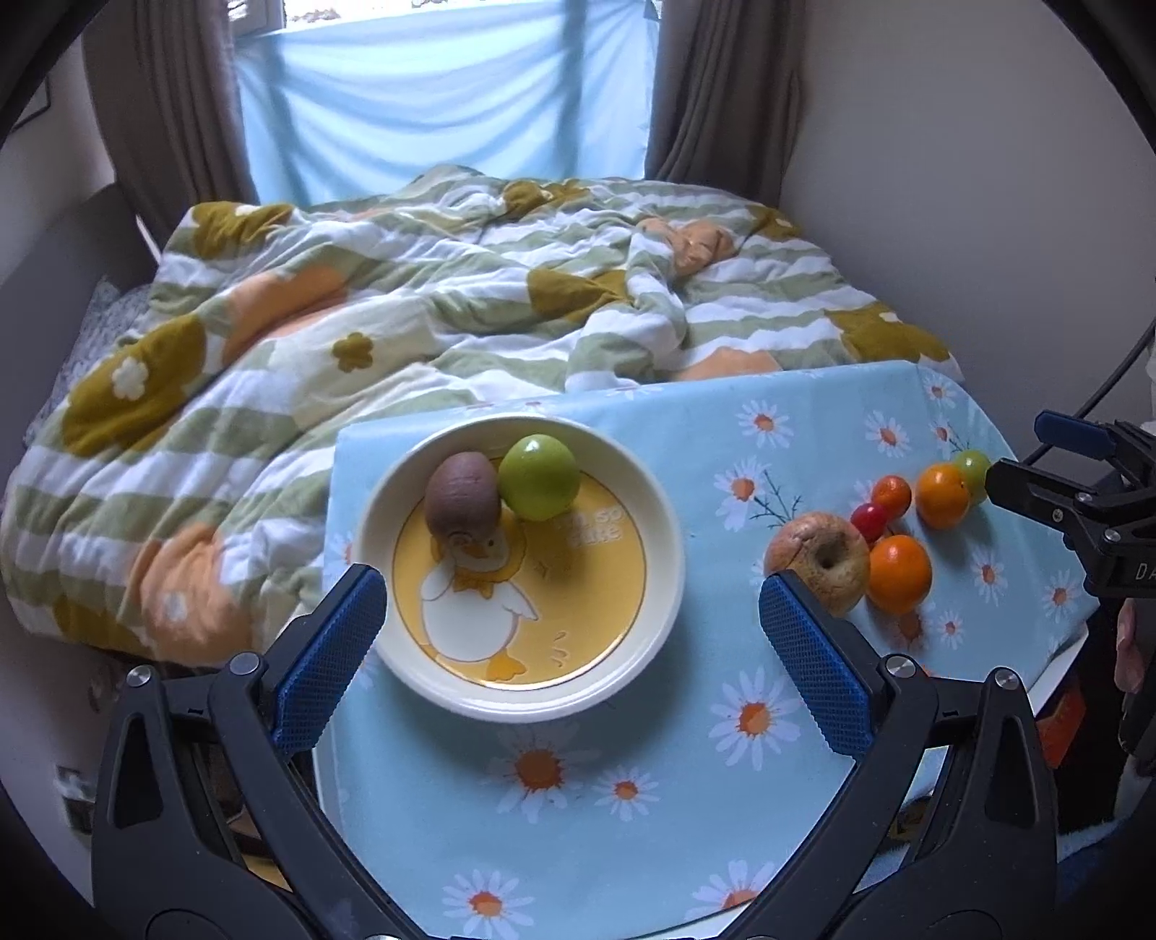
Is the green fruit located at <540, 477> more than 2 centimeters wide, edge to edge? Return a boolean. true
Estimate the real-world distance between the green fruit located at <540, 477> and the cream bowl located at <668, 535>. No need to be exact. 8 centimeters
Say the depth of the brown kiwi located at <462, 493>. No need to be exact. 26 centimeters
